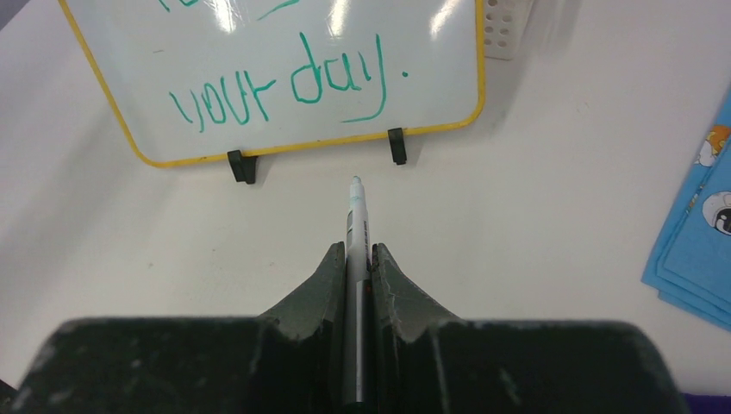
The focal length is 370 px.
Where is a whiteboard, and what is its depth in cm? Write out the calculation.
Location: (262, 77)
Endpoints: (100, 83), (484, 83)
Size in the image = 484 - 100 = 384 px
Physical size ≈ 35.2 cm
Distance = focal length * physical size / size in the image = 370 * 35.2 / 384 = 33.9 cm
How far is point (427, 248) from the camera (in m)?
0.323
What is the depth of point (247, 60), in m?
0.323
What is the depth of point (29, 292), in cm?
37.6
